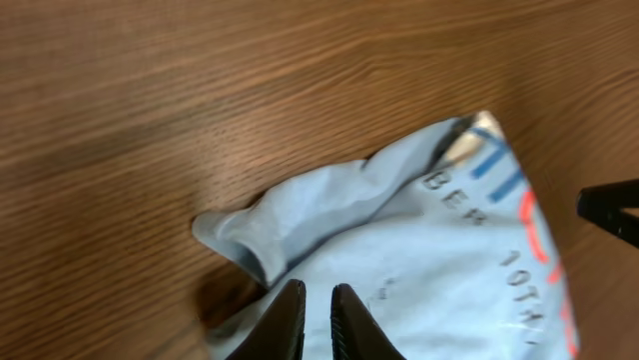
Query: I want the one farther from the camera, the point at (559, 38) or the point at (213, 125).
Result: the point at (559, 38)
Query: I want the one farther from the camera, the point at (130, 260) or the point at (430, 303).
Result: the point at (430, 303)
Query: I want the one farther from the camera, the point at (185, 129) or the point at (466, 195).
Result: the point at (466, 195)
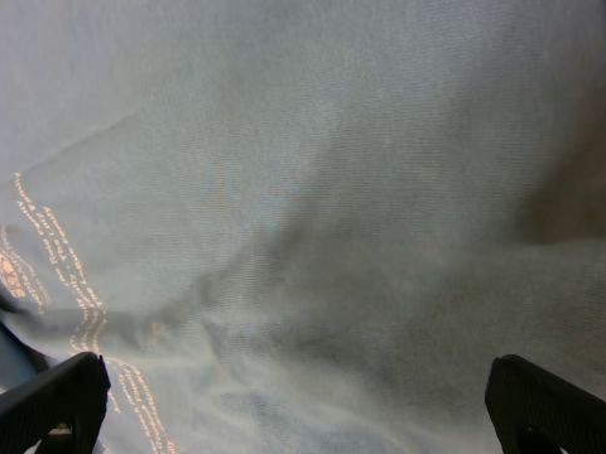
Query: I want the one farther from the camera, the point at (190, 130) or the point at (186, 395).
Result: the point at (186, 395)
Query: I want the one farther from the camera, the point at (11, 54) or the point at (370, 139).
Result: the point at (11, 54)
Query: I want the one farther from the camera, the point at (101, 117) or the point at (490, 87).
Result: the point at (101, 117)
